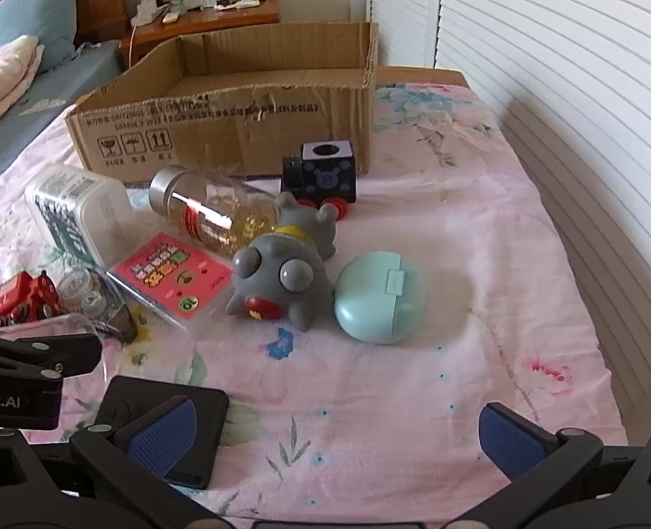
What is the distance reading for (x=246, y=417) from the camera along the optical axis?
200mm

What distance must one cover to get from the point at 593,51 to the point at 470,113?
16.6 cm

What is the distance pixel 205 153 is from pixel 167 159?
35 millimetres

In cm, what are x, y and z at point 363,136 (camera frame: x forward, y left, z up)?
(31.1, -2.7, 9.3)

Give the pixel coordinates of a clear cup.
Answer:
(82,325)

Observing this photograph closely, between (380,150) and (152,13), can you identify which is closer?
(380,150)

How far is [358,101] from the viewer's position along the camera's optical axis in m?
0.290

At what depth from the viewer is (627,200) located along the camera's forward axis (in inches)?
14.45

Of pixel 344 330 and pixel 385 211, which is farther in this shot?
pixel 385 211

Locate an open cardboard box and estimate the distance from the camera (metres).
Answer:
[230,115], 0.305 metres

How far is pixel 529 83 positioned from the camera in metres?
0.513

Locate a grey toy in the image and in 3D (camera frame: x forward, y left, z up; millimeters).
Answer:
(283, 275), at (222, 21, -5)

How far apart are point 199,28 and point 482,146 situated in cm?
104.1

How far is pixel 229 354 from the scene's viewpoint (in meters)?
0.228

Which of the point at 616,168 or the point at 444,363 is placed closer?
the point at 444,363

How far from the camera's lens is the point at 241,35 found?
1.575 ft

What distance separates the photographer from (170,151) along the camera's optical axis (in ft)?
1.077

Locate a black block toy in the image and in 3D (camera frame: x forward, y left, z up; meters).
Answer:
[322,174], at (0.281, 0.002, 0.058)

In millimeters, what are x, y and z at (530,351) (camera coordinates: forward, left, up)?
(215, -110, -45)

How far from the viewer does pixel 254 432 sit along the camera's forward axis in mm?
194

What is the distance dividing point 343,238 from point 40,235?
0.854 ft

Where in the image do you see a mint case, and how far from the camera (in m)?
(381, 298), 0.223 m
